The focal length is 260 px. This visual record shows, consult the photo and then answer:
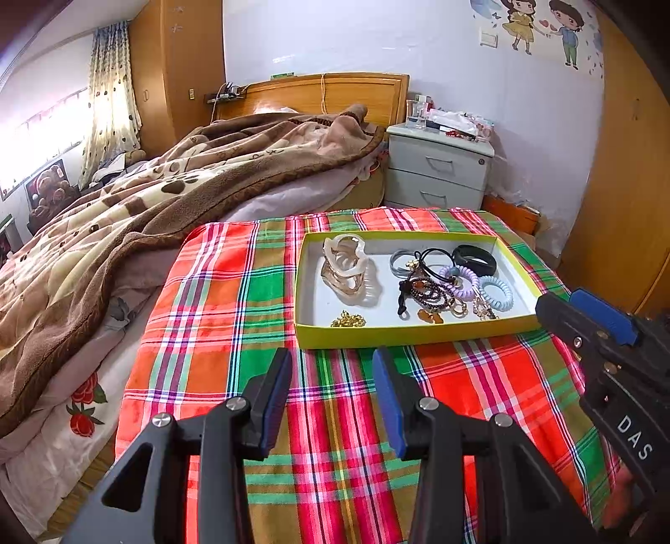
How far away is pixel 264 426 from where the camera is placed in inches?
2.75

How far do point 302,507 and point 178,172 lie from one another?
1.108 meters

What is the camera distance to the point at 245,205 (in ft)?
1.732

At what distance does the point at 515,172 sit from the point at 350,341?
134.8 cm

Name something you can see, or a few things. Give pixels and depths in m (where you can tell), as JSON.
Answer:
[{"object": "brown blanket", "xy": [168, 193], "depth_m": 0.643}, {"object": "black band", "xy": [475, 260]}, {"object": "yellow-rimmed tray", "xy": [415, 333], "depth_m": 0.213}, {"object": "small gold chain", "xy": [349, 321]}, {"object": "light blue coil tie", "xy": [496, 293]}, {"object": "plaid-covered table", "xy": [235, 318], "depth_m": 0.257}]

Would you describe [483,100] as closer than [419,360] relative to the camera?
No

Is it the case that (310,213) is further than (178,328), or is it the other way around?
(310,213)

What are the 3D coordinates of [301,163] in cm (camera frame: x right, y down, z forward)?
(-8.0, -33.8, 64.0)

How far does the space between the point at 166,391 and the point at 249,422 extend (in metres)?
0.179

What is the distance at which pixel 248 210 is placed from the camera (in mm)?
525

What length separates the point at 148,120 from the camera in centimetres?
138.4

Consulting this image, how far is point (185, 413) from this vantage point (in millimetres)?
175

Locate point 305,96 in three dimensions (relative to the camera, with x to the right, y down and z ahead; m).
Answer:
(-0.152, -1.140, 1.213)

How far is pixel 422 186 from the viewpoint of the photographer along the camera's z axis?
2.902 feet

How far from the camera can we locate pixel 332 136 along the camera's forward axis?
2.676ft

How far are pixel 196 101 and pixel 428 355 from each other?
2.149m

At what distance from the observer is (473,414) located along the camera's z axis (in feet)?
0.570

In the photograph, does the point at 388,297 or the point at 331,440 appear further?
the point at 388,297
